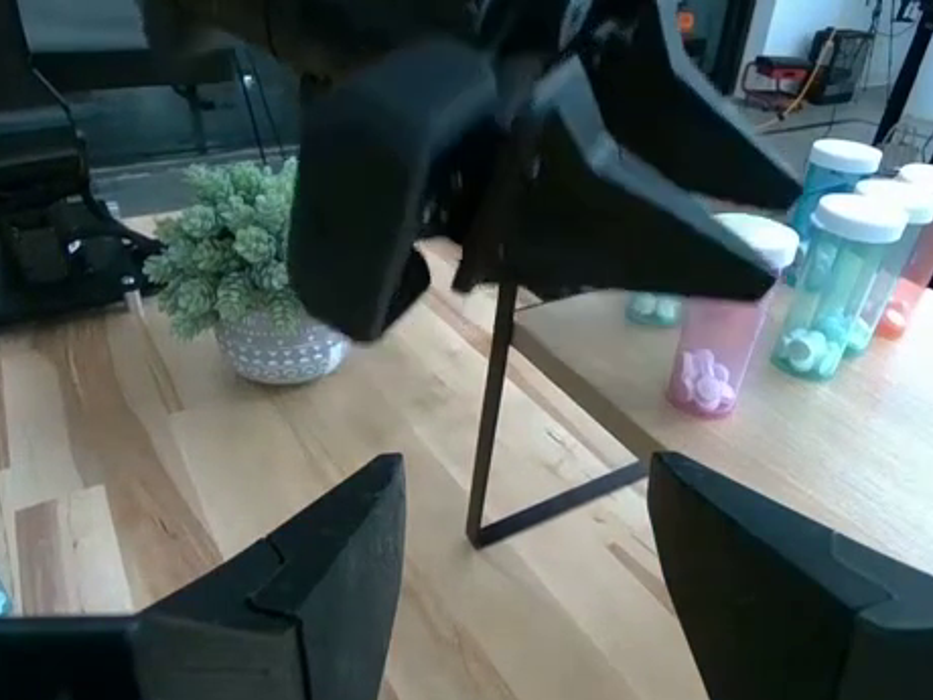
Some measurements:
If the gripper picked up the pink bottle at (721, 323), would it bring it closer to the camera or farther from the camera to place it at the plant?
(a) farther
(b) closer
a
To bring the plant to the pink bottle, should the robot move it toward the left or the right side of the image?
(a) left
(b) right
b
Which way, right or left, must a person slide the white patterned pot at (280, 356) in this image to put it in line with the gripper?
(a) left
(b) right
b
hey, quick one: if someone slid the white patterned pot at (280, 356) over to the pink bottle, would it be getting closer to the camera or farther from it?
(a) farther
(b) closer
b
